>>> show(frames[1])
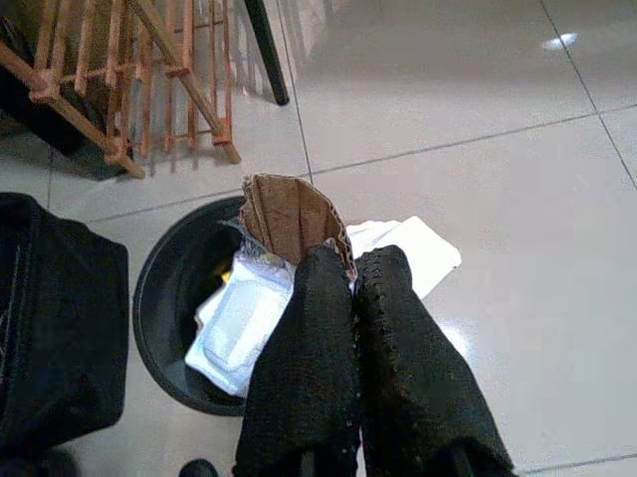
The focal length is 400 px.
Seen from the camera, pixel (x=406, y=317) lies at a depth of 6.7 centimetres.
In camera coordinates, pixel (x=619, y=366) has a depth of 58.9 centimetres.
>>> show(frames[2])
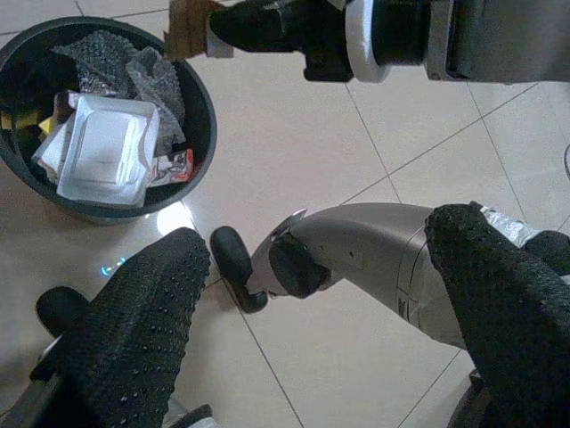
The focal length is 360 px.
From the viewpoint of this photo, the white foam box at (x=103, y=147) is 46.0 centimetres away.
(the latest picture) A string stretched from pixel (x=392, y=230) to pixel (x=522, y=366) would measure 21.7 centimetres.
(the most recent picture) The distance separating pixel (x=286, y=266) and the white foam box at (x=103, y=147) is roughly 27.9 centimetres.
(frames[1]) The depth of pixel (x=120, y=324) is 67.7 centimetres.
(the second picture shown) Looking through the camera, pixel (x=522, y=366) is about 6.5 centimetres away.
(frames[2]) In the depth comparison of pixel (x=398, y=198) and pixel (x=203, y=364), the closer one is pixel (x=203, y=364).
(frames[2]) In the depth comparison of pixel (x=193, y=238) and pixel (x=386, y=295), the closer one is pixel (x=193, y=238).
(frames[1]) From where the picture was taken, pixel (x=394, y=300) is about 7.1 centimetres away.
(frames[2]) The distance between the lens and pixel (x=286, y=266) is 41.4 centimetres.
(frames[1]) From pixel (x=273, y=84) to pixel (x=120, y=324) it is 51.2 centimetres.
